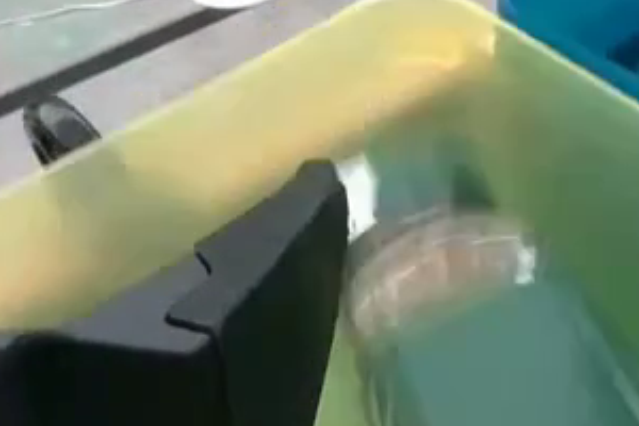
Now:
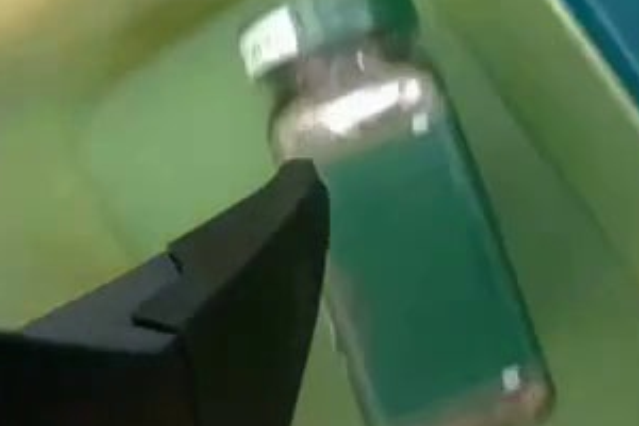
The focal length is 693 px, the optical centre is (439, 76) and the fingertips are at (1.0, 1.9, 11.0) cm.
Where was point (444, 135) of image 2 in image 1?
[552, 287]
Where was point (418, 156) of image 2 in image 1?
[526, 301]
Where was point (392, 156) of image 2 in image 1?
[495, 304]
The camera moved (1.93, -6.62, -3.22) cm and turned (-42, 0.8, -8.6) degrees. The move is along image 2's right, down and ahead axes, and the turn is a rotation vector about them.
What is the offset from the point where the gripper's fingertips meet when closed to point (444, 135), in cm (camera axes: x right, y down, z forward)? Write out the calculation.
Same point in image 1: (552, 287)
Lens distortion: small
Without the rotation = (552, 287) rotated by (42, -0.8, 8.6) degrees = (553, -230)
Parallax in y = -230 - 135 = -365 px
Pixels from centre = -230 - 76 = -306 px
Depth = (focal length × move down - pixels from centre × move ahead) / parallax = (693 × (-6.62) - (-306) × (-3.22)) / (-365) = (-4587.66 - 985.32) / (-365) = -5572.98 / (-365) = 15.3 cm
Right of the camera = (x - centre x) × depth / focal length = (444 - 439) × 15.3 / 693 = 0.1 cm
Down from the camera = (y - centre y) × depth / focal length = (135 - 76) × 15.3 / 693 = 1.3 cm
From the fingertips = (right, down, depth) - fingertips = (0.1, 1.3, 15.3) - (1.0, 1.9, 11.0) = (-0.9, -0.6, 4.3) cm
Would closing now pinch that exact spot? no
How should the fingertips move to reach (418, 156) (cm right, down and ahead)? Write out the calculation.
Same point in image 1: (526, 301)
Lens distortion: small
Without the rotation = (526, 301) rotated by (42, -0.8, 8.6) degrees = (524, -220)
Parallax in y = -220 - 156 = -376 px
Pixels from centre = -220 - 76 = -296 px
Depth = (focal length × move down - pixels from centre × move ahead) / parallax = (693 × (-6.62) - (-296) × (-3.22)) / (-376) = (-4587.66 - 953.12) / (-376) = -5540.78 / (-376) = 14.7 cm
Right of the camera = (x - centre x) × depth / focal length = (418 - 439) × 14.7 / 693 = -0.4 cm
Down from the camera = (y - centre y) × depth / focal length = (156 - 76) × 14.7 / 693 = 1.7 cm
From the fingertips = (right, down, depth) - fingertips = (-0.4, 1.7, 14.7) - (1.0, 1.9, 11.0) = (-1.4, -0.2, 3.7) cm
Would closing now pinch that exact spot? no
